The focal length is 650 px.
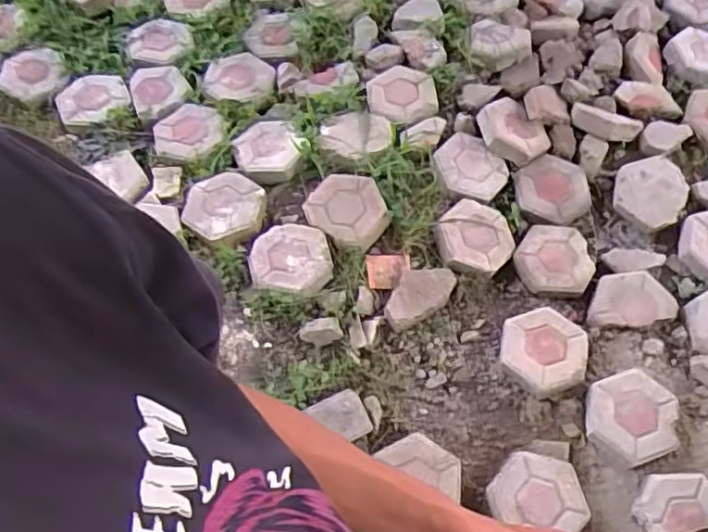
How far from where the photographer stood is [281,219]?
1.639 metres

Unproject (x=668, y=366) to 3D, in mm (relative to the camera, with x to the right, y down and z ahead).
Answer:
(756, 241, 1510)

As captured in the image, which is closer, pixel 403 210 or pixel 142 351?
pixel 142 351

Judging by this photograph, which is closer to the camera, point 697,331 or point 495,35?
point 697,331

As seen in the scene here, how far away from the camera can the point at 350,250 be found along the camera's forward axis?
1.561 m

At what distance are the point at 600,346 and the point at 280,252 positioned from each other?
2.638 ft

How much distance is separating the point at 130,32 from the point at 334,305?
3.301 feet

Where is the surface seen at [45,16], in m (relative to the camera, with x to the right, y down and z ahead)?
(-0.857, -0.696, 1.854)

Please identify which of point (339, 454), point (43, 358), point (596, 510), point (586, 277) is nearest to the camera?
point (43, 358)

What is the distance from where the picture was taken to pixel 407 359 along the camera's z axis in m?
1.523

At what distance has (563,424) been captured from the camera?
1.457 meters

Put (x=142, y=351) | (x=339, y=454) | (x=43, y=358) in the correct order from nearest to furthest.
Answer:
1. (x=43, y=358)
2. (x=142, y=351)
3. (x=339, y=454)

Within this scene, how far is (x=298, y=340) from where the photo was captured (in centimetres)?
149.5

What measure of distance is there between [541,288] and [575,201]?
0.279 metres

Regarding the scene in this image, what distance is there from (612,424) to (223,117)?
1240 millimetres

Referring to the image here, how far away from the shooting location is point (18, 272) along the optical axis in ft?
0.743

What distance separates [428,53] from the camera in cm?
183.8

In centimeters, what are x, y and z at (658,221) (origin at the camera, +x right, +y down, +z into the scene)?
(81.0, -11.7, 167.4)

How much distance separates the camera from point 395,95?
178.8 cm

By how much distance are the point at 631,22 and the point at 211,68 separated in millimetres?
1230

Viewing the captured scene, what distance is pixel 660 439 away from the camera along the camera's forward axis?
55.10 inches

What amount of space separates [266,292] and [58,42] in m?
0.985
